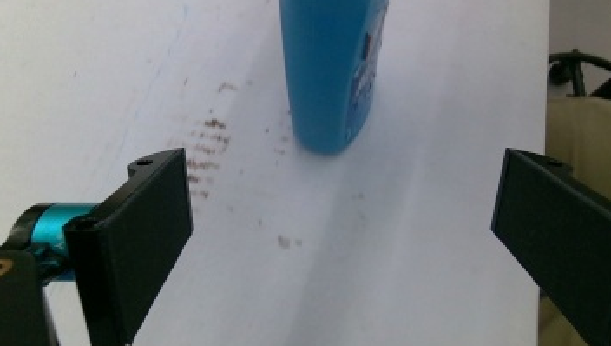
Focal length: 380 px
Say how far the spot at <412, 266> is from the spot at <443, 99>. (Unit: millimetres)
Around 129 millimetres.
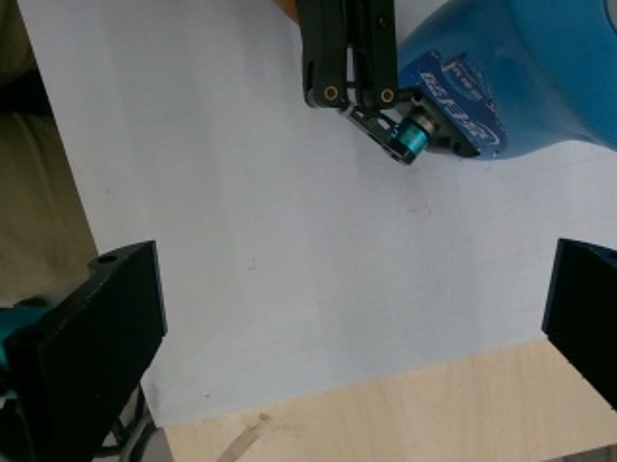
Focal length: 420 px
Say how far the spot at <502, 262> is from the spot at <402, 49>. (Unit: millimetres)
Around 165 millimetres.
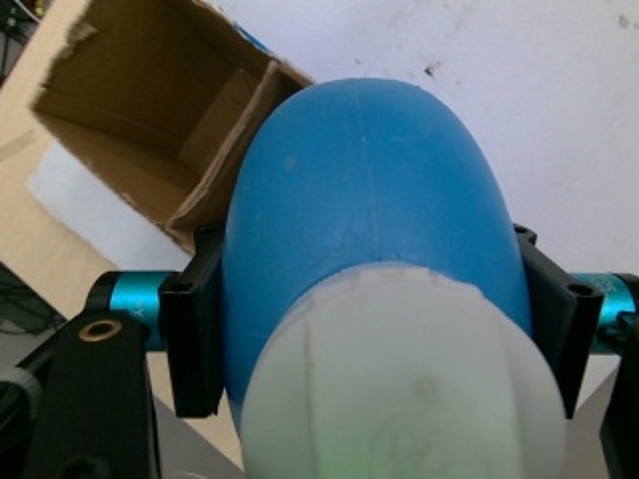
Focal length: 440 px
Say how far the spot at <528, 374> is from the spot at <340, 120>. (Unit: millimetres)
Around 61 millimetres.
